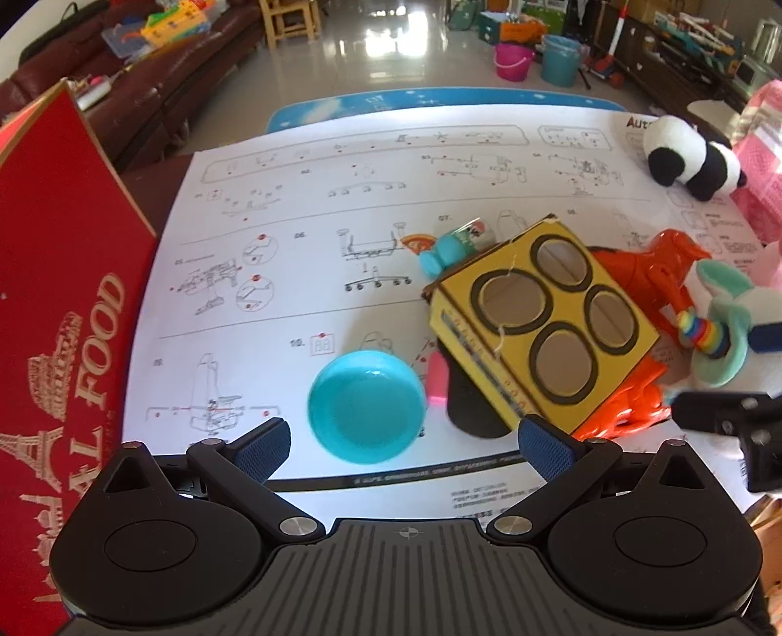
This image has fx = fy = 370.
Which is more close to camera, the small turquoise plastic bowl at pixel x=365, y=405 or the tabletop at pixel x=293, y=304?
The small turquoise plastic bowl.
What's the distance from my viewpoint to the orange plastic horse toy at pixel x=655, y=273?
22.7 centimeters.
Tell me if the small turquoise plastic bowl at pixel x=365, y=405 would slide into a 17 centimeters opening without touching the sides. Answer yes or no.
Yes.
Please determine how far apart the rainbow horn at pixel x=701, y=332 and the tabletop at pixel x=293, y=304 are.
30.4 centimeters.
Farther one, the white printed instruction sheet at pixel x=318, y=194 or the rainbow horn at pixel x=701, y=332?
The white printed instruction sheet.
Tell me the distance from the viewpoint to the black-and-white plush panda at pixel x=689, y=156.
30.9 centimeters.
